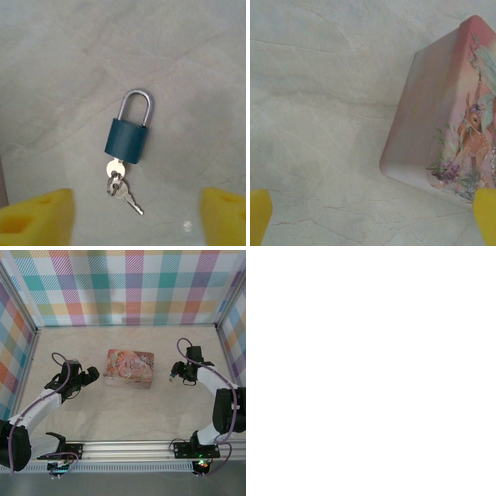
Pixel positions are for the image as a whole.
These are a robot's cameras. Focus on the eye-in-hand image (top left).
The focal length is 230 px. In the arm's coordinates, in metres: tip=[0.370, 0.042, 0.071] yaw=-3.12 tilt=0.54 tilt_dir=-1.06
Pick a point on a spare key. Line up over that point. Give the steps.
Spare key: at (130, 200)
Spot straight below the gripper: (162, 166)
Offset right in the picture ≈ -0.024 m
Offset up in the picture ≈ -0.025 m
Picture right, in the arm's axes = (cos(yaw), sin(yaw)) = (cos(-3.12), sin(-3.12)) = (-1.000, -0.022)
Picture up, in the arm's axes = (-sin(yaw), cos(yaw)) = (0.022, -1.000)
Move = offset right · picture right + offset up · picture up = -0.024 · (-1.000, -0.022) + (-0.025) · (0.022, -1.000) = (0.023, 0.026) m
New position = tip + move = (0.370, 0.042) + (0.023, 0.026) = (0.393, 0.068) m
Distance to move = √(0.023² + 0.026²) = 0.035 m
Lined up already (within 0.02 m)? 0.035 ≥ 0.02, so no
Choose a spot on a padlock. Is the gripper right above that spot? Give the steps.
Padlock: at (126, 141)
Spot straight below the gripper: (162, 166)
Offset right in the picture ≈ -0.022 m
Offset up in the picture ≈ 0.017 m
Picture right, in the arm's axes = (cos(yaw), sin(yaw)) = (cos(-3.12), sin(-3.12)) = (-1.000, -0.022)
Picture up, in the arm's axes = (-sin(yaw), cos(yaw)) = (0.022, -1.000)
Move = offset right · picture right + offset up · picture up = -0.022 · (-1.000, -0.022) + 0.017 · (0.022, -1.000) = (0.022, -0.017) m
New position = tip + move = (0.370, 0.042) + (0.022, -0.017) = (0.392, 0.025) m
Distance to move = √(0.022² + (-0.017)²) = 0.028 m
Lined up (within 0.02 m)? 0.028 ≥ 0.02, so no
